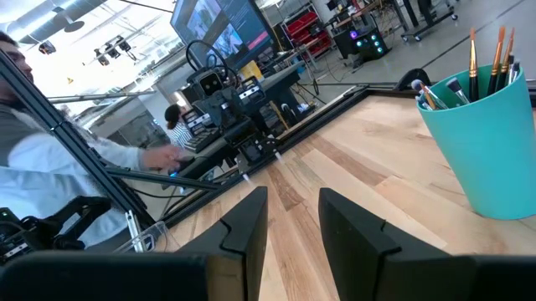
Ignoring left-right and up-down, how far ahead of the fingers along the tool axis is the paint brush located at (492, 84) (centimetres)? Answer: 14.7 centimetres
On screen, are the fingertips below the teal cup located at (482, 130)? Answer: yep
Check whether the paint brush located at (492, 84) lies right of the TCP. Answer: yep
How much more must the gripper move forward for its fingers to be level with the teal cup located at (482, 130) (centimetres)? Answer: 11.5 centimetres
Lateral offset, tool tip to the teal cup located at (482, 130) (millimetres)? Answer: 163 millimetres to the right
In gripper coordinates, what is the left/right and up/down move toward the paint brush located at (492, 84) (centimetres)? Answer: 18.6 centimetres to the right and 2.7 centimetres up
